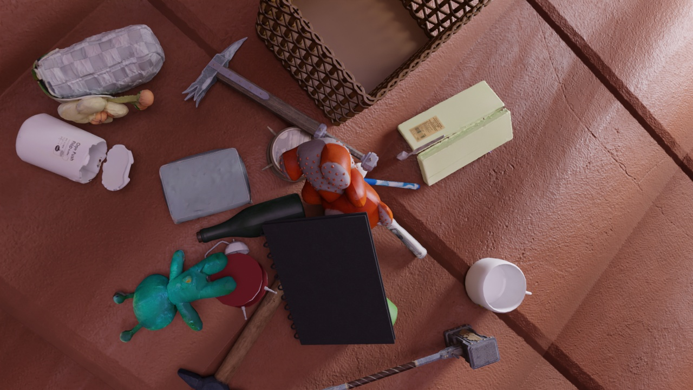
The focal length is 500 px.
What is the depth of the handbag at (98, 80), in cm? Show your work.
Edges: (44, 92), (163, 49)
Actual size ≈ 18.7 cm
Apparent size = √((163 - 44)² + (92 - 49)²) = 127 px
Distance from the camera = focal length · actual size / apparent size = 500 · 18.7 / 127 = 73.6 cm
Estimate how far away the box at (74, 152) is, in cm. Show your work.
Edges: (18, 130), (129, 175)
Actual size ≈ 17.8 cm
Apparent size = √((129 - 18)² + (175 - 130)²) = 120 px
Distance from the camera = focal length · actual size / apparent size = 500 · 17.8 / 120 = 74.2 cm
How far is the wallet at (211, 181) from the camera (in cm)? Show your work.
Edges: (163, 194), (246, 172)
Actual size ≈ 13.8 cm
Apparent size = √((246 - 163)² + (194 - 172)²) = 86 px
Distance from the camera = focal length · actual size / apparent size = 500 · 13.8 / 86 = 80.2 cm
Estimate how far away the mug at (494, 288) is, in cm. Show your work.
Edges: (466, 292), (531, 292)
Actual size ≈ 11.8 cm
Apparent size = 531 - 466 = 65 px
Distance from the camera = focal length · actual size / apparent size = 500 · 11.8 / 65 = 90.8 cm
